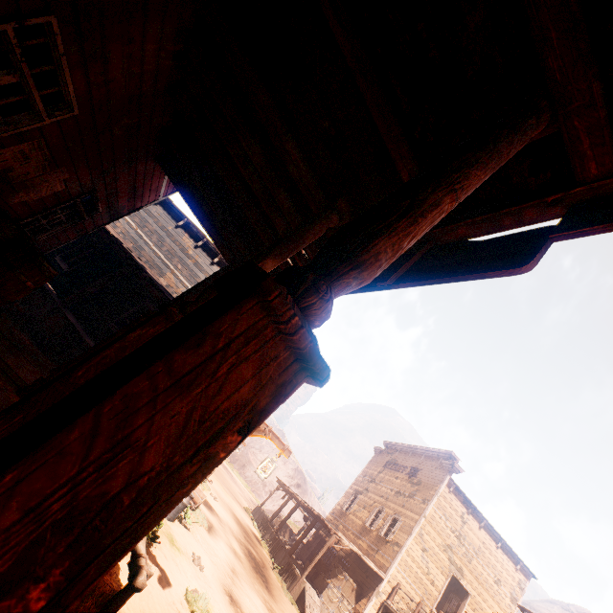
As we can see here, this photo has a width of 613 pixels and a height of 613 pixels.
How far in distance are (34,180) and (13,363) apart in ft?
8.85

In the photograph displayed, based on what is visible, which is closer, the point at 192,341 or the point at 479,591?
the point at 192,341

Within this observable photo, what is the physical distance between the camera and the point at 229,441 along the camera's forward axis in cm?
69

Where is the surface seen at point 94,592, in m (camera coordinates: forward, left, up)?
(3.36, 2.32, -3.13)

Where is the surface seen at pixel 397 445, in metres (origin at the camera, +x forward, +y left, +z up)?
(27.36, -8.08, -12.44)

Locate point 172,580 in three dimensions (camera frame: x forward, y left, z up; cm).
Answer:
(603, 263, -540)

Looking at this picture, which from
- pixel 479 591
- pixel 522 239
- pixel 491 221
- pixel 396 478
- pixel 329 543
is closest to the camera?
pixel 522 239

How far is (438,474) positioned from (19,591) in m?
25.2

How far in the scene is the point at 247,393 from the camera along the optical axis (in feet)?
2.35

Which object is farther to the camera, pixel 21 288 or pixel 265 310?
pixel 21 288

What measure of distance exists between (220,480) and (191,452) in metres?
30.7

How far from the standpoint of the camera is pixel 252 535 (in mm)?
19406

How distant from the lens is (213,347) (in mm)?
681

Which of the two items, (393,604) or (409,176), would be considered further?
(393,604)

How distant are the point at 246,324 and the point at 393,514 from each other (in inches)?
997

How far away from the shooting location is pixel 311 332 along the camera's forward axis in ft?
2.78

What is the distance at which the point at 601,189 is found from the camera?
1724 mm

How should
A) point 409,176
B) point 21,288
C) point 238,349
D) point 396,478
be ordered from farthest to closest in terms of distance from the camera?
point 396,478 → point 21,288 → point 409,176 → point 238,349

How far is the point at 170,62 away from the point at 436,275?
4.32 metres

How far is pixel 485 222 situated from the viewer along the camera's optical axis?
7.51 ft

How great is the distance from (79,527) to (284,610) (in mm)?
17100

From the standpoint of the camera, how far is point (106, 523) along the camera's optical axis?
1.87 ft

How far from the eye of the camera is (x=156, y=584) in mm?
5418
